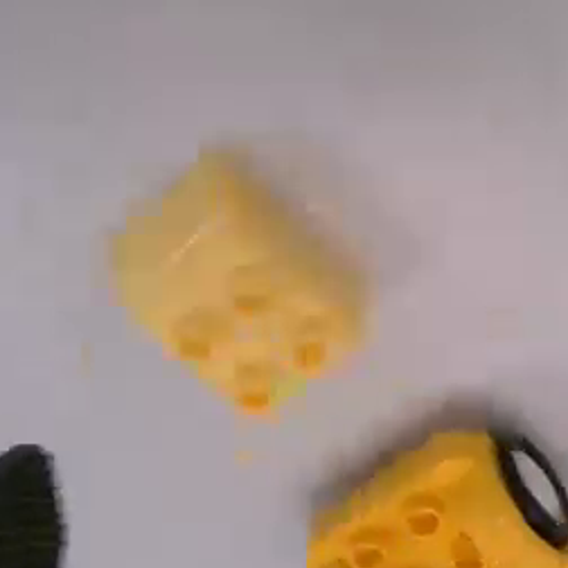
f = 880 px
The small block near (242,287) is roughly 4.9 cm across.
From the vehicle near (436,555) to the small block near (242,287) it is 7.5 cm.
